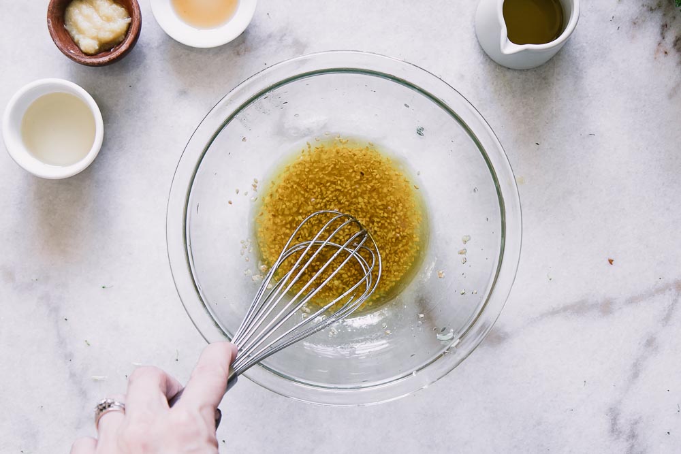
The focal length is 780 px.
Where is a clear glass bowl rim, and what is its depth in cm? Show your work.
Position in the image: (436, 96)
Edge pixels: (201, 121), (498, 312)
Apparent size = sqrt((498 - 201)^2 + (312 - 121)^2) = 353 px
Actual size ≈ 24.4 cm
Depth = focal length * actual size / apparent size = 780 * 24.4 / 353 = 53.9 cm
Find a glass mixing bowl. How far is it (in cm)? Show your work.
Position in the image: (442, 180)
Edge pixels: (210, 111), (488, 329)
Apparent size = sqrt((488 - 210)^2 + (329 - 111)^2) = 353 px
Actual size ≈ 25.1 cm
Depth = focal length * actual size / apparent size = 780 * 25.1 / 353 = 55.5 cm
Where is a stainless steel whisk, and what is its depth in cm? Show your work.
Position in the image: (291, 300)
Edge pixels: (172, 404), (364, 229)
Apparent size = sqrt((364 - 172)^2 + (404 - 229)^2) = 260 px
Actual size ≈ 18.4 cm
Depth = focal length * actual size / apparent size = 780 * 18.4 / 260 = 55.2 cm
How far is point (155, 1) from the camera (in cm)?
55.9
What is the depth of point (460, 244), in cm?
56.3
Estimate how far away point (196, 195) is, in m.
0.548
